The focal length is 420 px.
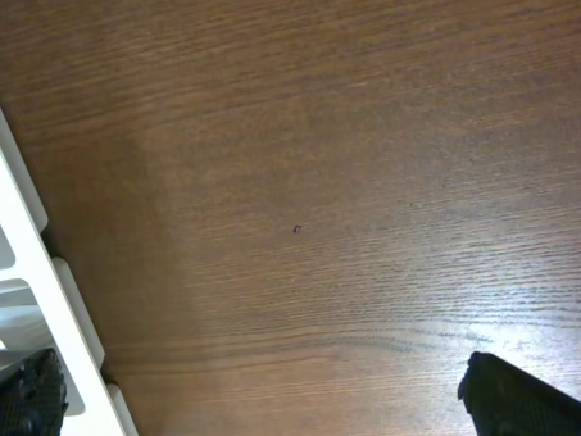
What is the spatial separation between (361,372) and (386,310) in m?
0.05

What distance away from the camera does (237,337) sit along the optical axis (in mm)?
281

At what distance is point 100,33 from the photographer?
0.720 feet

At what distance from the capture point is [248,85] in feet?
0.74

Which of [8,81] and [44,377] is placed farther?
[8,81]

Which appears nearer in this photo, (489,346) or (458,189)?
(458,189)

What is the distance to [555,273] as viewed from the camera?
255 mm

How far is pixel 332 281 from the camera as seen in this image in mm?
264

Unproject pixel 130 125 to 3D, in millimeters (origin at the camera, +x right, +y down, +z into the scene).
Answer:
(-93, -54, 236)

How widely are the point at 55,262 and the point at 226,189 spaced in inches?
4.84

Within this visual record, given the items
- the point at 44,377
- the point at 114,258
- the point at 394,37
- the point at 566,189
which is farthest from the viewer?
the point at 114,258

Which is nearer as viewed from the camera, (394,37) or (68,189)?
(394,37)

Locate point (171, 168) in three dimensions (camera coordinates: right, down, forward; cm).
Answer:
(-7.1, -2.9, 24.4)

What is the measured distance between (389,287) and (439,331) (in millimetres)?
45

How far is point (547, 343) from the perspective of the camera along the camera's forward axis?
272 millimetres

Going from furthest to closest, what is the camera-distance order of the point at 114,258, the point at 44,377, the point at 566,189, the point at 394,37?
the point at 114,258
the point at 566,189
the point at 394,37
the point at 44,377

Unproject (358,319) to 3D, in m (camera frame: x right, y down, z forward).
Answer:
(0.043, 0.066, 0.272)

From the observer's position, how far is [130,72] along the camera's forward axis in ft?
0.74

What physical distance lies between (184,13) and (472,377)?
0.690 feet

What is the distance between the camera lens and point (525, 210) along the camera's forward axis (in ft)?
0.80

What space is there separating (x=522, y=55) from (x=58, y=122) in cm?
25.6

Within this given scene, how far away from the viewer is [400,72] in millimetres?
221

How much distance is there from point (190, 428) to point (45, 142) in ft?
0.75
